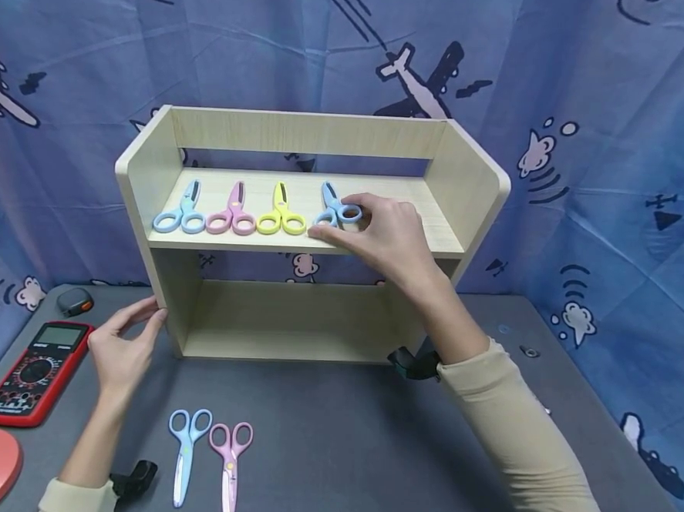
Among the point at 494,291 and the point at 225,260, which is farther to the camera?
the point at 494,291

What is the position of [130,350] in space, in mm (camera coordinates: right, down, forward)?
(-269, 135, 439)

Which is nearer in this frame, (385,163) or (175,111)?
(175,111)

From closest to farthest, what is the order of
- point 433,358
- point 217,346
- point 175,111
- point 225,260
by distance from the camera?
point 433,358
point 175,111
point 217,346
point 225,260

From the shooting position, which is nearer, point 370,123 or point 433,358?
point 433,358

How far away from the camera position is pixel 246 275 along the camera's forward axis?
2.481 ft

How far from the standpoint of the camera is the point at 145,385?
1.833 feet

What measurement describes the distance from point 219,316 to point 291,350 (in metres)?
0.16

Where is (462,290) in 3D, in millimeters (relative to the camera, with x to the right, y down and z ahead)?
(247, 79, 811)

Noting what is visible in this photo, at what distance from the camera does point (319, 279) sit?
0.78 m

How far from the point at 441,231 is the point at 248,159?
0.33 metres

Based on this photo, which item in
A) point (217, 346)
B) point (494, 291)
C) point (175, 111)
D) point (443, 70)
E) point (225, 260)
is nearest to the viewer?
point (175, 111)

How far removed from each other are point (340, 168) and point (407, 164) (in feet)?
0.37

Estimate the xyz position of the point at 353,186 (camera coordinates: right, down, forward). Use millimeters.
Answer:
(16, -116, 558)

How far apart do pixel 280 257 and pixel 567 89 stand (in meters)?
0.55

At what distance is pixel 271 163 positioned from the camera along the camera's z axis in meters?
0.61

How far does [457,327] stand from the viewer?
38.1cm

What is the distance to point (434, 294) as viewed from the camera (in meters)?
0.39

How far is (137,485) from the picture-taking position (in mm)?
418

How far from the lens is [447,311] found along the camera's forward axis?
38.4cm

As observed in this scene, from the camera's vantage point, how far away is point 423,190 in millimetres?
579

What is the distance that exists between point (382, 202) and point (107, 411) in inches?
16.41

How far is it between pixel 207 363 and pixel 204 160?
0.38 meters
